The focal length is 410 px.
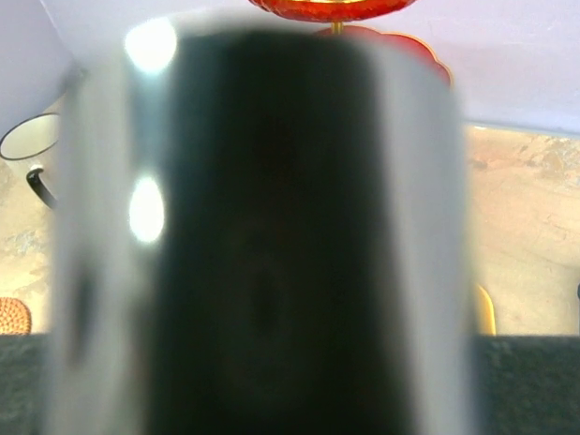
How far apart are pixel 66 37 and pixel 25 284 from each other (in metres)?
0.530

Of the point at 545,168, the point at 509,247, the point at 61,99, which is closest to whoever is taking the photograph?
the point at 509,247

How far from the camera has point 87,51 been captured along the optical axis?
0.754 m

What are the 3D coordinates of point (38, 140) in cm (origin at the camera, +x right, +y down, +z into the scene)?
(-31.4, -9.7, 49.5)

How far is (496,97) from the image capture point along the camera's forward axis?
0.521 m

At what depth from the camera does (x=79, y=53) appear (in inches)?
30.27

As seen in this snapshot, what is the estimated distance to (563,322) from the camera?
343mm

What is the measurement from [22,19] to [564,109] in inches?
33.18

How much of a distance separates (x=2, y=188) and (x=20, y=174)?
152mm

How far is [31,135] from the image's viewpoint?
19.38 inches

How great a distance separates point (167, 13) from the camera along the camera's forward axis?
0.624 meters

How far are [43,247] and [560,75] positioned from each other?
2.106 ft

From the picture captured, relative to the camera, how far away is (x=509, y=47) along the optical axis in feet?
1.559

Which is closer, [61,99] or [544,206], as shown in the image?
[544,206]

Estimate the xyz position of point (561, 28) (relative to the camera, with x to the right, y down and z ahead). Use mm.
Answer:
(290, -202, 443)

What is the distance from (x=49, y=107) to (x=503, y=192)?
750mm

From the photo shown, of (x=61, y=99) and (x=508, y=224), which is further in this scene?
(x=61, y=99)

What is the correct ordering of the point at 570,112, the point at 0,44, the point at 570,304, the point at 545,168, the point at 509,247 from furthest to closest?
the point at 0,44 > the point at 570,112 > the point at 545,168 > the point at 509,247 > the point at 570,304

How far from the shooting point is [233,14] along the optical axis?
0.582 metres

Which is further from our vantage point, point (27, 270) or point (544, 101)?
point (544, 101)

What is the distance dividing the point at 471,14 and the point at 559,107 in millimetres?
159

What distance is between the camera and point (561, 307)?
0.352 metres

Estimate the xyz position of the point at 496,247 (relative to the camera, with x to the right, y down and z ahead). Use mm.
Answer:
(199, 30, 398)
